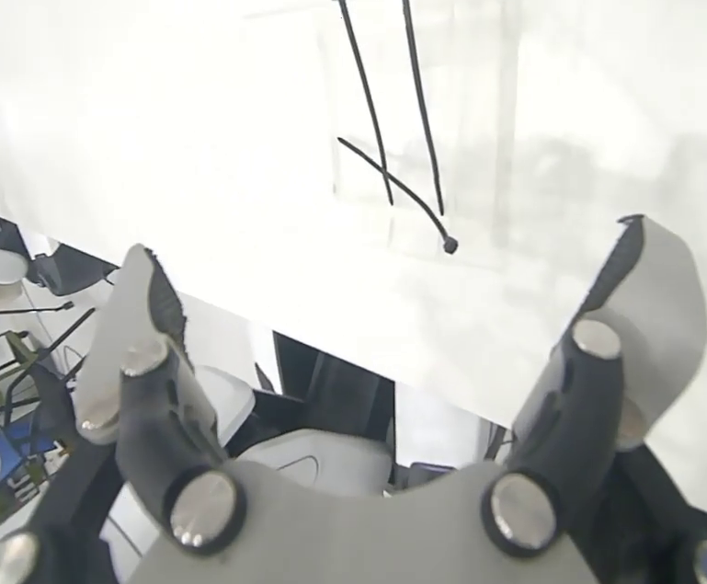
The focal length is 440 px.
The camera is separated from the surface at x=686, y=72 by 11.6 cm.
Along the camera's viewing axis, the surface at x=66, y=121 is 38.5 cm out.
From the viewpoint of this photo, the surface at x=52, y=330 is 353.2 cm away.
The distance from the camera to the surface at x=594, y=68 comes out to 12.9 cm.
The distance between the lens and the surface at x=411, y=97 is 17.4 cm.
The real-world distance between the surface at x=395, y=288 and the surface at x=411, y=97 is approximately 10.2 cm.
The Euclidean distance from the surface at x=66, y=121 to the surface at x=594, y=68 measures 44.3 cm.
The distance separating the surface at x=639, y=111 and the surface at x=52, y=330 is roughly 421.9 cm.
